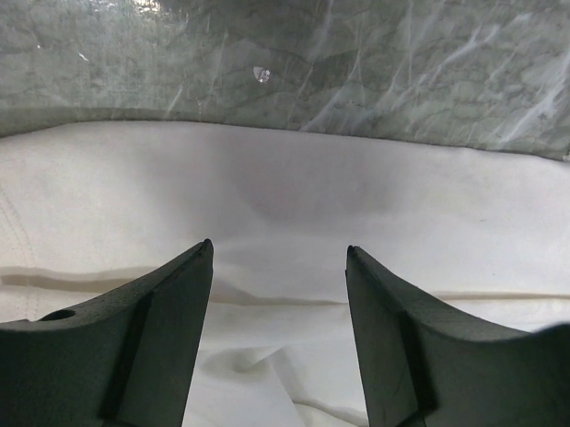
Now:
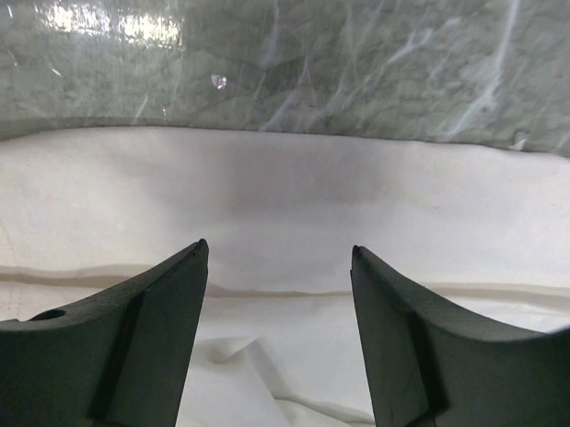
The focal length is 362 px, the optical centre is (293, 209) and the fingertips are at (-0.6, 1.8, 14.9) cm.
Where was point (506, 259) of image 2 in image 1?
[543, 274]
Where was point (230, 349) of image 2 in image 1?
[254, 357]
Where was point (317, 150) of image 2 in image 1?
[361, 154]
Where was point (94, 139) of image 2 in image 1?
[121, 133]
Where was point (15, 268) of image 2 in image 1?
[33, 269]
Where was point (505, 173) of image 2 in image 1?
[555, 186]
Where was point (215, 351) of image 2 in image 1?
[239, 360]
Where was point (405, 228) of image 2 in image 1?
[446, 241]
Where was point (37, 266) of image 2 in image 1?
[56, 268]
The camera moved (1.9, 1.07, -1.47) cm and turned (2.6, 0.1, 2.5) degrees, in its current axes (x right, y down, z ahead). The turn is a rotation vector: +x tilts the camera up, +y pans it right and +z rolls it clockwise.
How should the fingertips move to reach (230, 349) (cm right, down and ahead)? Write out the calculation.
Same point in image 1: (254, 357)
Lens distortion: small
Without the rotation = (254, 357) rotated by (-2.6, -0.1, -2.5) degrees = (260, 378)
Shift in x = 260 − 230 = 30 px
Pixels from centre = 260 − 293 = -33 px
Depth = (focal length × move right − pixels from centre × move ahead) / shift = (362 × 1.9 − (-33) × (-1.47)) / 30 = (687.8 − 48.51) / 30 = 639.29 / 30 = 21.3 cm
Right of the camera = (x − centre x) × depth / focal length = (230 − 293) × 21.3 / 362 = -3.7 cm
Down from the camera = (y − centre y) × depth / focal length = (349 − 209) × 21.3 / 362 = 8.2 cm
Offset = (right, down, depth) − fingertips = (-3.7, 8.2, 21.3) − (-0.6, 1.8, 14.9) = (-3.1, 6.4, 6.4) cm
Between the fingers? no
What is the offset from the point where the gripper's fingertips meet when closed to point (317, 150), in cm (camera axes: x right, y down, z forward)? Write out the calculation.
Same point in image 1: (361, 154)
Lens distortion: small
Without the rotation = (361, 154) rotated by (-2.6, -0.1, -2.5) degrees = (358, 168)
Shift in x = 358 − 317 = 41 px
Pixels from centre = 358 − 293 = 65 px
Depth = (focal length × move right − pixels from centre × move ahead) / shift = (362 × 1.9 − 65 × (-1.47)) / 41 = (687.8 − (-95.55)) / 41 = 783.35 / 41 = 19.1 cm
Right of the camera = (x − centre x) × depth / focal length = (317 − 293) × 19.1 / 362 = 1.3 cm
Down from the camera = (y − centre y) × depth / focal length = (150 − 209) × 19.1 / 362 = -3.1 cm
Offset = (right, down, depth) − fingertips = (1.3, -3.1, 19.1) − (-0.6, 1.8, 14.9) = (1.9, -4.9, 4.2) cm
Between the fingers? no
